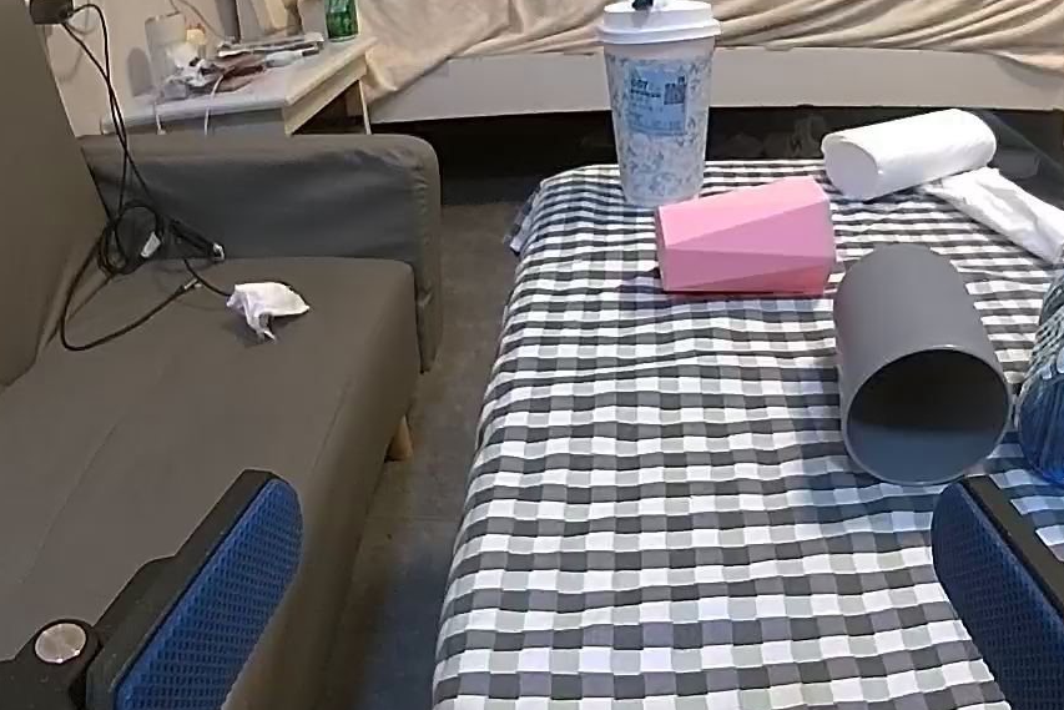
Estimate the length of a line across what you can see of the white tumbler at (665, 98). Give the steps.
True size ~ 7.0 cm
Edge pixels: (612, 107), (709, 92)
Apparent size = sqrt((709 - 612)**2 + (107 - 92)**2) = 98 px
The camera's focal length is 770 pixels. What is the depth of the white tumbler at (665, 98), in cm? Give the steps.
Distance from the camera = focal length * true size / apparent size = 770 * 7.0 / 98 = 55.0 cm
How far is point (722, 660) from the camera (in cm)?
22.9
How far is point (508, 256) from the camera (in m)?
1.629
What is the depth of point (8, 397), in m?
0.668
